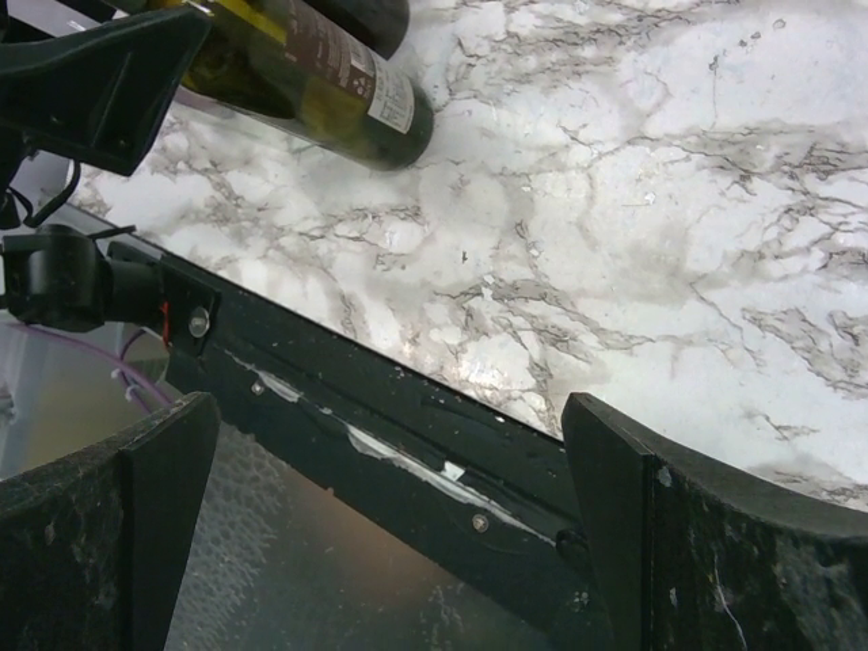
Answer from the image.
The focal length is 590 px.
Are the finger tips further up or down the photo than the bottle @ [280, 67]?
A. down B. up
A.

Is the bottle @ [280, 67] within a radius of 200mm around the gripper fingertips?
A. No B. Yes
A.

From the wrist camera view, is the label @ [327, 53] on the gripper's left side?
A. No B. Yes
B.

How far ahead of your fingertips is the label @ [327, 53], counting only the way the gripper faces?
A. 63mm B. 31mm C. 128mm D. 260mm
D.

